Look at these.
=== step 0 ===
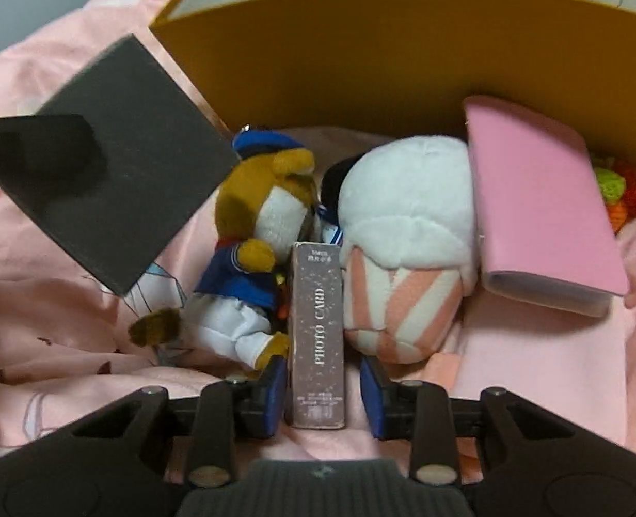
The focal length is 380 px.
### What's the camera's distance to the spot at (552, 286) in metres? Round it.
0.13m

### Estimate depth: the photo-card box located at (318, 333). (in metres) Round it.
0.15m

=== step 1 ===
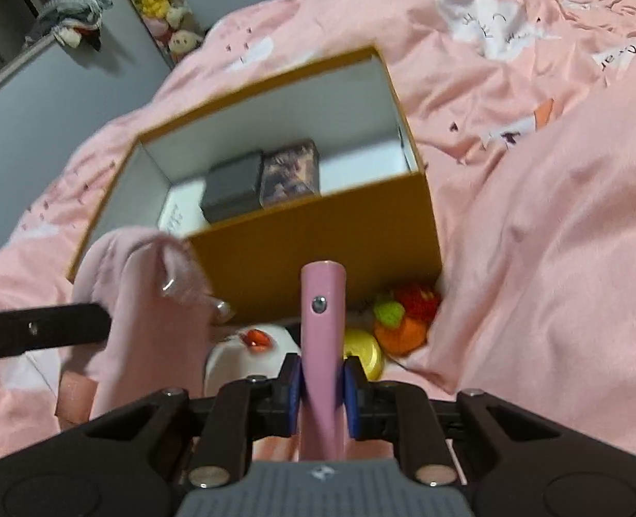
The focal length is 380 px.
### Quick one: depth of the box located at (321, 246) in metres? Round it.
0.25m

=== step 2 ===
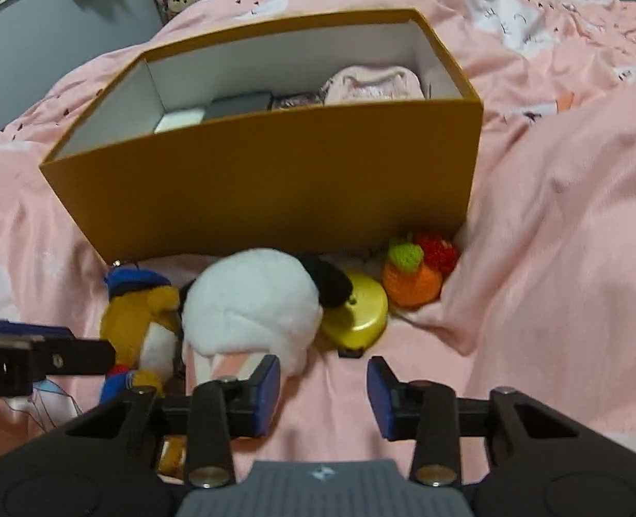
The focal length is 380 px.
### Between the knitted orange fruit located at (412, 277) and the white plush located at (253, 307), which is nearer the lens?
the white plush

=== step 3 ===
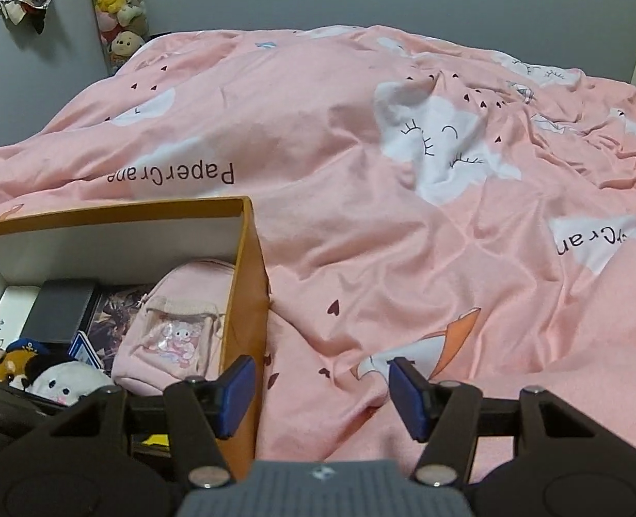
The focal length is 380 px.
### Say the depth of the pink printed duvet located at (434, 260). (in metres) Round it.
0.33m

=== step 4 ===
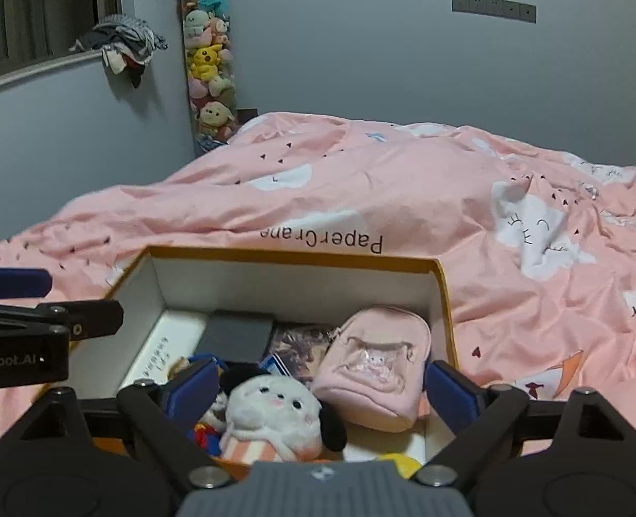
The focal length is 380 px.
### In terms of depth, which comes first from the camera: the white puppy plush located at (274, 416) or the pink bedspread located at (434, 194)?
the white puppy plush

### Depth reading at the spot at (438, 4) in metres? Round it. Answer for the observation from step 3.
1.41m

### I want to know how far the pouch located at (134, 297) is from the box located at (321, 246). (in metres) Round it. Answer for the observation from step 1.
0.13m

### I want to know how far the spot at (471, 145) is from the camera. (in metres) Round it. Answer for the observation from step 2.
0.20m

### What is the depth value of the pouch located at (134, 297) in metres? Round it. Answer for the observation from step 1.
0.17m

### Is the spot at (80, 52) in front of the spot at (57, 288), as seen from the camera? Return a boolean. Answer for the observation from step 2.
false

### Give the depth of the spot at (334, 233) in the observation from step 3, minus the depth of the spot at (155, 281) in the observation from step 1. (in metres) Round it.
0.17m

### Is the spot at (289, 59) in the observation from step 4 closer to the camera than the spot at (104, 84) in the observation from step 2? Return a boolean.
false

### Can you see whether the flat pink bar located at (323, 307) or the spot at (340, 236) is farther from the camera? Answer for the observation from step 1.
the spot at (340, 236)

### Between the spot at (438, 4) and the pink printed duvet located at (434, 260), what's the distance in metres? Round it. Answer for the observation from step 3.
1.63m

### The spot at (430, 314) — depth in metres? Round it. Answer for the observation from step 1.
0.26m

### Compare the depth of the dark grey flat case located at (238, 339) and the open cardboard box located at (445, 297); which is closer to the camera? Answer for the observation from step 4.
the open cardboard box

